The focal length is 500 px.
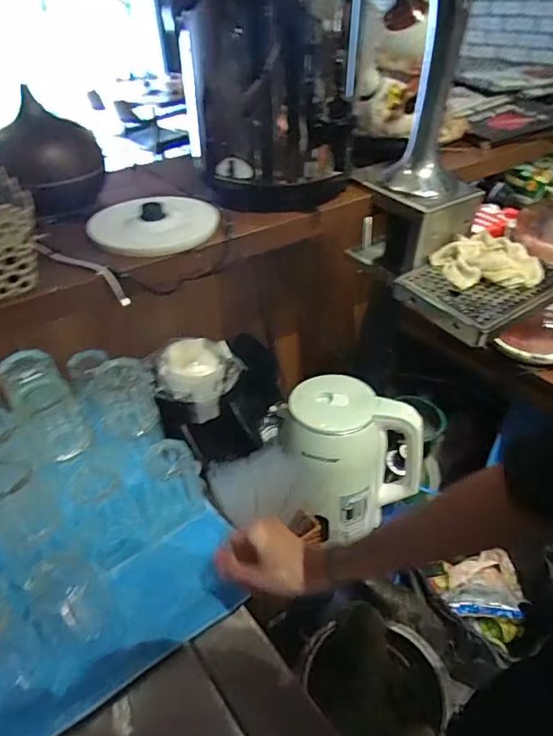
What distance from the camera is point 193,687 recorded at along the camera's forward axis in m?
0.54

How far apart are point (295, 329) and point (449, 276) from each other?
0.37m

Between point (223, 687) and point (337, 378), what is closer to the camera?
point (223, 687)

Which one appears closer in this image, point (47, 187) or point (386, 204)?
point (47, 187)

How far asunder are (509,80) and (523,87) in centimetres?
4.4

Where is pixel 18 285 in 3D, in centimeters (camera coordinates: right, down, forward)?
(-27.1, -8.6, 52.8)

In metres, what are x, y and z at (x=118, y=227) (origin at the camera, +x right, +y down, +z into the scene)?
(-0.201, -0.179, 0.646)

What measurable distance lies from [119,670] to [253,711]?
6.06 inches

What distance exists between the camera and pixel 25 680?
505mm

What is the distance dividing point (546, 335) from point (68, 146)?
853 millimetres

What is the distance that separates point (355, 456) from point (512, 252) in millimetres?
384

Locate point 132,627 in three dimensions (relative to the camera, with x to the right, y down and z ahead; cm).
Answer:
(-16.6, 30.1, 56.4)

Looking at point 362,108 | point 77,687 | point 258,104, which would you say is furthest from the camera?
point 258,104

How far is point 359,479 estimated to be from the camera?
0.76m

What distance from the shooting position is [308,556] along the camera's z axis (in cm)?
48.0

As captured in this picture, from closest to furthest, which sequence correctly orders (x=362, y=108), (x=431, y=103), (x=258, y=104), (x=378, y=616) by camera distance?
(x=431, y=103), (x=378, y=616), (x=362, y=108), (x=258, y=104)

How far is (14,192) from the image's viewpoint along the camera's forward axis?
534 millimetres

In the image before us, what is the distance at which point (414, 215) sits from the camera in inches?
28.15

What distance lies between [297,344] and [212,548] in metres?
0.52

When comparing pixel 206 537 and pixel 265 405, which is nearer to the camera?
pixel 206 537

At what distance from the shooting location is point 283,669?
0.54m

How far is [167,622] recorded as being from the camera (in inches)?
22.70

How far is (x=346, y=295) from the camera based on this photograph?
0.98 m
